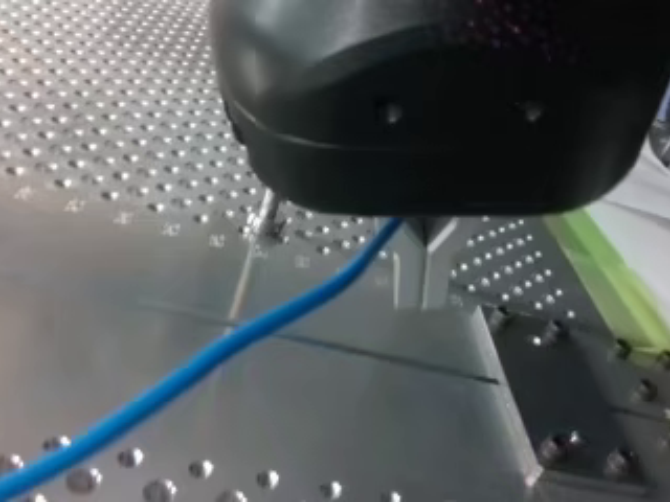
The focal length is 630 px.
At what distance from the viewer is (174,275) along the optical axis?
0.857 feet

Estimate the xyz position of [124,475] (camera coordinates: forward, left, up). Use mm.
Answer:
(179, 58, -63)

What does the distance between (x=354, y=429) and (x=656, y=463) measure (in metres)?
0.134

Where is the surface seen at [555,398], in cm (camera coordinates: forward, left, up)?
(26.5, -9.4, -6.3)

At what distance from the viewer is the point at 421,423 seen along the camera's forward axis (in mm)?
233

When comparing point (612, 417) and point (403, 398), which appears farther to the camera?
point (612, 417)

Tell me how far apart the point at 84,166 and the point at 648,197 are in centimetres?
49.7

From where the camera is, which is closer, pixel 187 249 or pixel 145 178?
pixel 187 249

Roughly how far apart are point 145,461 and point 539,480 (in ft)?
0.449

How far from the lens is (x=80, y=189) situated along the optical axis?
291 millimetres

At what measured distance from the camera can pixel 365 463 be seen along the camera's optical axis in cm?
20.9

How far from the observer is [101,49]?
435mm

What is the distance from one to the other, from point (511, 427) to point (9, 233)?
0.683ft

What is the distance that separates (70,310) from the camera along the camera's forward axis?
227mm

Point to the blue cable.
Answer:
(181, 377)

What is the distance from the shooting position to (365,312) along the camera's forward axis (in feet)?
0.919

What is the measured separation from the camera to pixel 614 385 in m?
0.294

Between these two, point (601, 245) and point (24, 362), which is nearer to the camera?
point (24, 362)
